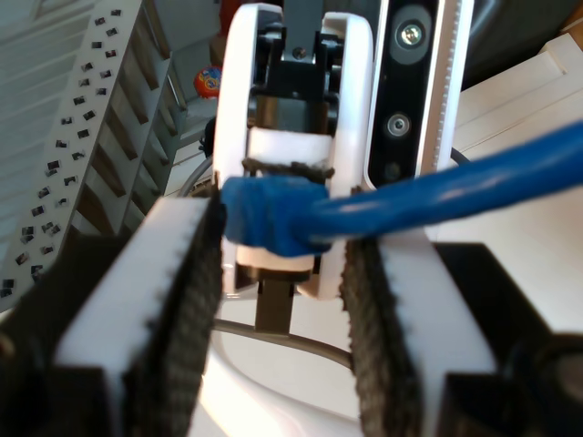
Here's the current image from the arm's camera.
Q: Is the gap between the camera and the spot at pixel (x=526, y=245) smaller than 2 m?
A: Yes
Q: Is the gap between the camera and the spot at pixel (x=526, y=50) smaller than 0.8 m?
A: No
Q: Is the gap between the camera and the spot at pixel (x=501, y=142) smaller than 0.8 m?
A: No
